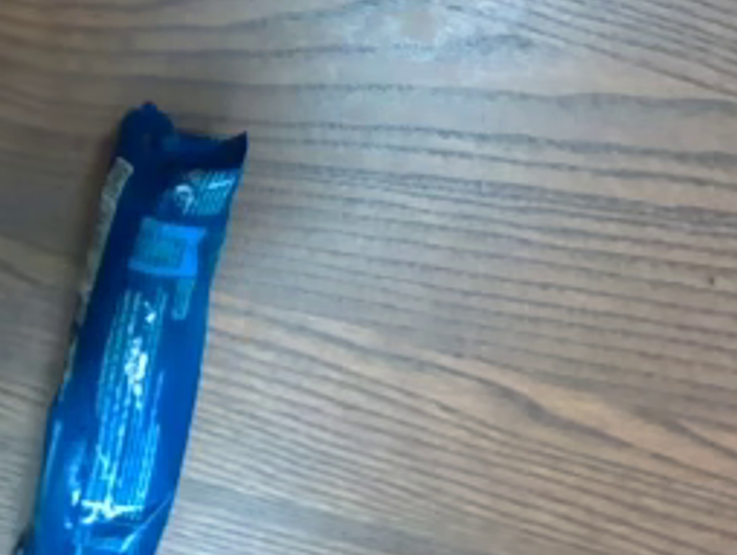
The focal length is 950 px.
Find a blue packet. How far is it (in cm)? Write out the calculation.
Position in the image: (175, 172)
Edges: (69, 368), (196, 397)
Size in the image = sqrt((196 - 69)^2 + (397 - 368)^2) = 130 px
Physical size: about 4.4 cm
Distance from the camera = focal length * physical size / size in the image = 950 * 4.4 / 130 = 32.2 cm
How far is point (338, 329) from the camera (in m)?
0.349
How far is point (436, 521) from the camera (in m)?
0.362
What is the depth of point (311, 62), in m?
0.334
